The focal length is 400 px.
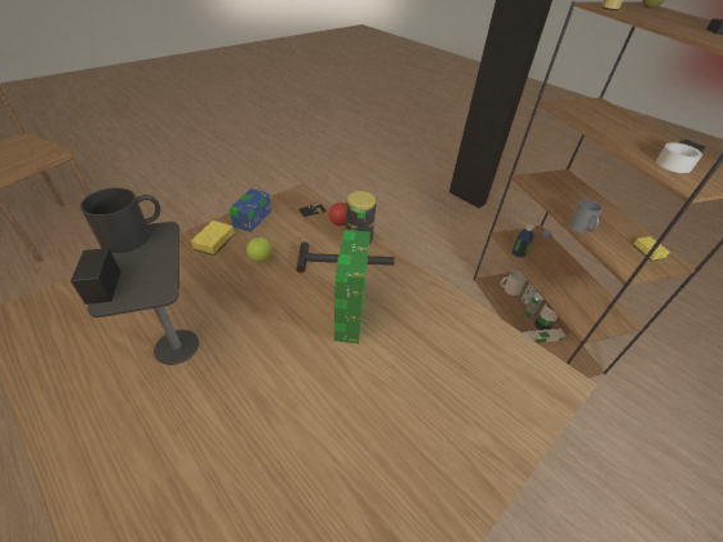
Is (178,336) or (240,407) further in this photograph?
(178,336)

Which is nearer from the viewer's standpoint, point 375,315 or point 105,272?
point 105,272

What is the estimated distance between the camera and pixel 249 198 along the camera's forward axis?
1.268 m

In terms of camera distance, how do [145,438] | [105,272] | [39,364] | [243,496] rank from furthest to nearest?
[39,364] > [145,438] > [243,496] > [105,272]

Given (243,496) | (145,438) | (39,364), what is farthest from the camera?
(39,364)

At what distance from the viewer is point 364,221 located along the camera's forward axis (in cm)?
116.5

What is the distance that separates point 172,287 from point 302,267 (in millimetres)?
456

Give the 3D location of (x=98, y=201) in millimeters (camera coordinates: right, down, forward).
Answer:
(-505, -132, 760)

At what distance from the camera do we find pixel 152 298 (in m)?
0.678

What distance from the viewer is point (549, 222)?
104.17 inches

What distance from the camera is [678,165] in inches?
45.92

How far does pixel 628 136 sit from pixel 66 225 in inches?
111.44

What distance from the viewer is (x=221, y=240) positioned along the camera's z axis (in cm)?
118.2

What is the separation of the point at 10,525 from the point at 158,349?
0.959 metres

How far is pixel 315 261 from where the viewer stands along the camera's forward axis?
1.164m

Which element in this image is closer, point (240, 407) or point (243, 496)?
point (243, 496)

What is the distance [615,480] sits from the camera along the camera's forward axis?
144.3 cm

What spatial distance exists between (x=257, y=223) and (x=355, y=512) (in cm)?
89.0

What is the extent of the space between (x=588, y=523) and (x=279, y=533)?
3.969ft

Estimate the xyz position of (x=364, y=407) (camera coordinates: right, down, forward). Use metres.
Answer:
(0.006, 0.294, 0.843)

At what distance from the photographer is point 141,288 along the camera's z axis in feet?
2.278

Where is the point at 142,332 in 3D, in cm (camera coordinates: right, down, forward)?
(-53.3, 15.0, 95.3)

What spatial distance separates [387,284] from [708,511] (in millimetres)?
1437
